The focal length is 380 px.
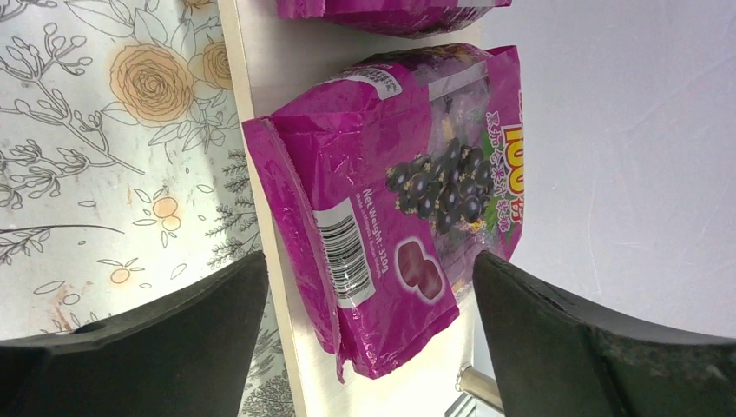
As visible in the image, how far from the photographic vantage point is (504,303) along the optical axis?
4.46 inches

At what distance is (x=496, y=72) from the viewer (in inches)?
7.75

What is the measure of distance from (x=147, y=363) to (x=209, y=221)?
0.554 ft

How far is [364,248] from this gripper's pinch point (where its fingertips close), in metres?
0.005

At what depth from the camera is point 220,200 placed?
0.230 m

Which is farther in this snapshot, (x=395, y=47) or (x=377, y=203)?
(x=395, y=47)

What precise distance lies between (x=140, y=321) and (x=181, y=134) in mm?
156

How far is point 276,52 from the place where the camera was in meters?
0.167

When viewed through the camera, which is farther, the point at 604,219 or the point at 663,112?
the point at 604,219

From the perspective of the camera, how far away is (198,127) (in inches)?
8.37

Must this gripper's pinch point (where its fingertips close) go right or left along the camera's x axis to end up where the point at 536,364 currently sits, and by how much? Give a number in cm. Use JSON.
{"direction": "right", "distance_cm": 4.1}

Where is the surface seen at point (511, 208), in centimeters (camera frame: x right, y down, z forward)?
(8.8, -0.3, 23.5)

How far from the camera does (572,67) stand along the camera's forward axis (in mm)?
345

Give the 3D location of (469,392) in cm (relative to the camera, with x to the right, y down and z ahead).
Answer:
(9.7, 17.8, 37.1)

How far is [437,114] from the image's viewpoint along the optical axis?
16.8cm

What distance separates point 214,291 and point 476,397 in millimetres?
343

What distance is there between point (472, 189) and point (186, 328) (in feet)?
0.528

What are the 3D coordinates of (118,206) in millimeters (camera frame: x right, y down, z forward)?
(-131, -3, 192)

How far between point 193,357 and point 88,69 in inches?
6.28

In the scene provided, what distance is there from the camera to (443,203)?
0.187m

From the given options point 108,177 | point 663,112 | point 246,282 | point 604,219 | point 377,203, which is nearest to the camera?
point 246,282

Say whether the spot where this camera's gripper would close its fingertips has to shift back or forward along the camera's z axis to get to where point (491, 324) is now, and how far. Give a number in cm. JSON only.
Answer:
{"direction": "back", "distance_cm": 2.3}

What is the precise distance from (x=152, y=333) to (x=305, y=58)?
144 mm

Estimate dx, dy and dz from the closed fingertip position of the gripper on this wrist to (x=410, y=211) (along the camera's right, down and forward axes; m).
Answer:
(0.018, -0.019, 0.020)

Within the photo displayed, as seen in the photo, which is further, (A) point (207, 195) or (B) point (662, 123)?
(B) point (662, 123)

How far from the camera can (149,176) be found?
200mm

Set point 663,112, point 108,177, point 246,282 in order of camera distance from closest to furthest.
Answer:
point 246,282 < point 108,177 < point 663,112
